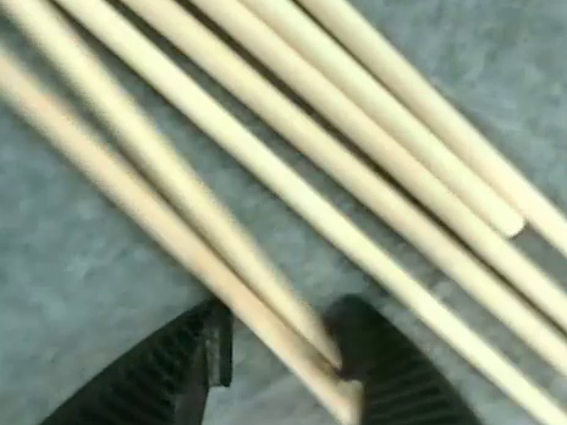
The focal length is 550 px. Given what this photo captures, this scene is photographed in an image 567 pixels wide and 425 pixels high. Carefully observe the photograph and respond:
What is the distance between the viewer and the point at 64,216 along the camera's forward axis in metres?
0.13

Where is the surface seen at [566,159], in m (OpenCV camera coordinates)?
(0.069, -0.013, 0.142)

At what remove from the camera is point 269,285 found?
136mm

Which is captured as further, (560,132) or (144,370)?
(560,132)

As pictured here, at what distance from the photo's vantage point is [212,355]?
0.388ft

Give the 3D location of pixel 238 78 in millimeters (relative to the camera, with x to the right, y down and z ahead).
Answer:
(-10, -29, 122)

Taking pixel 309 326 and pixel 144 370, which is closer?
pixel 144 370

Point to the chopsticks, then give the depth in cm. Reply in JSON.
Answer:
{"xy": [238, 143], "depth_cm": 12.6}

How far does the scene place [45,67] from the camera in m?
0.12

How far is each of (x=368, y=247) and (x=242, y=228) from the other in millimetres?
31

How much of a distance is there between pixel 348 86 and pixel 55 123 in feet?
0.21

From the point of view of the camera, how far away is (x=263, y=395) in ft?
0.49

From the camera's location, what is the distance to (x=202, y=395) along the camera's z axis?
4.46 inches

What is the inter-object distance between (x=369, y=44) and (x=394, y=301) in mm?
65

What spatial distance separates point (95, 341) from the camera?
139 millimetres

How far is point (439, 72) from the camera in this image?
5.18 inches

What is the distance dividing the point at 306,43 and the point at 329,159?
2.7 cm
